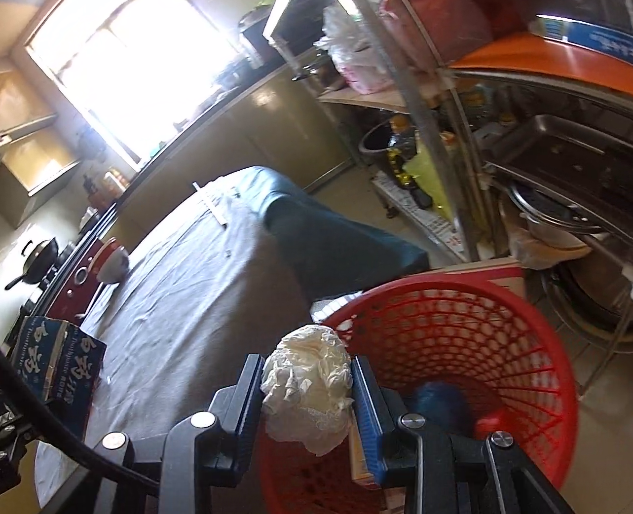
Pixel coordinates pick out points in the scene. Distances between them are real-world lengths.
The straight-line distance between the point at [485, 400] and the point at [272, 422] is 25.2cm.
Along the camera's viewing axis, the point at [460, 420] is 21.7cm out.
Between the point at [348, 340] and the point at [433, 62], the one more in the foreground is the point at [348, 340].
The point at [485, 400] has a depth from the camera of 24.5cm.
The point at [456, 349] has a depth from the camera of 26.6cm.
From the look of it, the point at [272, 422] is 9.6cm from the camera.
